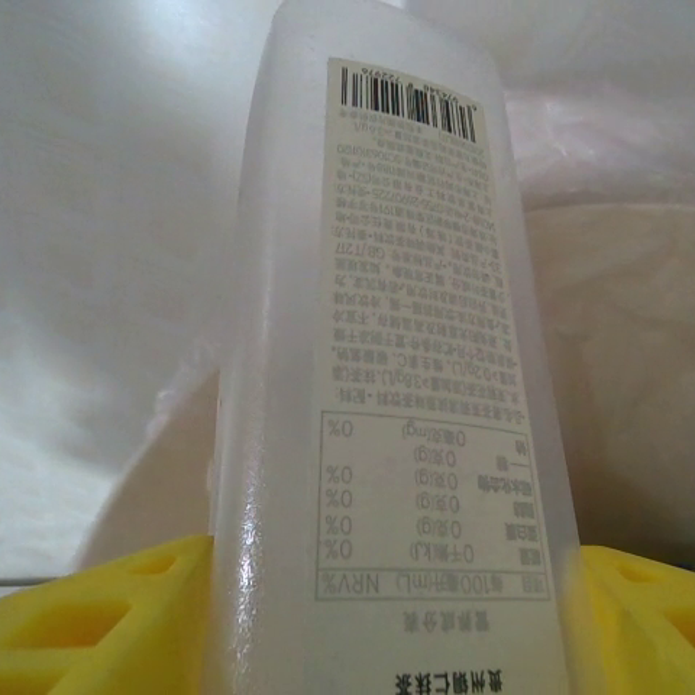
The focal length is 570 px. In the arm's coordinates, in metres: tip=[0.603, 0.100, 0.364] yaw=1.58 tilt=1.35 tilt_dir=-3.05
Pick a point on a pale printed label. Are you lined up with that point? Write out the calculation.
Pale printed label: at (382, 364)
Going straight down, the gripper lands at: (398, 572)
Offset right in the picture ~ 0.010 m, ignoring height (the point only appears left of the landing spot because of the viewpoint)
Offset up in the picture ~ 0.011 m
Picture right, in the arm's axes = (cos(yaw), sin(yaw)) = (cos(1.58), sin(1.58)) = (-0.009, 1.000)
Picture up, in the arm's axes = (-sin(yaw), cos(yaw)) = (-1.000, -0.009)
Move = offset right * picture right + offset up * picture up = 0.010 * (-0.009, 1.000) + 0.011 * (-1.000, -0.009) = (-0.011, 0.010) m
Goal = tip + move = (0.603, 0.100) + (-0.011, 0.010) = (0.592, 0.110) m
Length of the move = sqrt((-0.011)**2 + 0.010**2) = 0.015 m
Lined up (within 0.02 m)? 0.015 < 0.02, so yes
